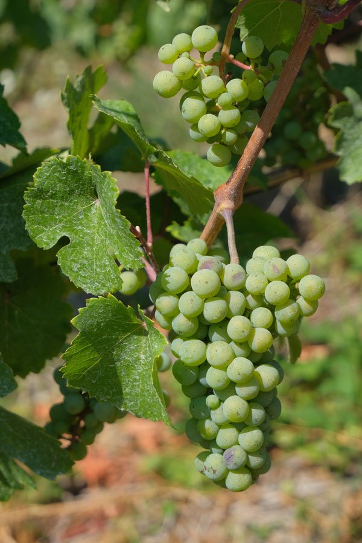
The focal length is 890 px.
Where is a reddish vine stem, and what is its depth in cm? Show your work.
Pixel: (262, 128)
Opposite edges: (208, 244), (313, 7)
Size in the image = √((313 − 208)² + (244 − 7)²) = 259 px
Real size ≈ 14.4 cm
Distance from the camera = focal length × real size ÷ size in the image = 890 × 14.4 ÷ 259 = 49.5 cm
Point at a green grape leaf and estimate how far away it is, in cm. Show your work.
Pixel: (81, 222)
Opposite edges: (46, 162), (119, 289)
Size in the image = √((119 − 46)² + (289 − 162)²) = 146 px
Real size ≈ 8.3 cm
Distance from the camera = focal length × real size ÷ size in the image = 890 × 8.3 ÷ 146 = 50.6 cm
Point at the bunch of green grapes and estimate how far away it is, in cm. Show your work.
Pixel: (231, 347)
Opposite edges: (225, 255), (229, 489)
Size in the image = √((229 − 225)² + (489 − 255)²) = 234 px
Real size ≈ 13.0 cm
Distance from the camera = focal length × real size ÷ size in the image = 890 × 13.0 ÷ 234 = 49.4 cm
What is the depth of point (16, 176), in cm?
58.0
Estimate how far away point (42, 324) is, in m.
0.621
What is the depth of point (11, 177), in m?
0.583
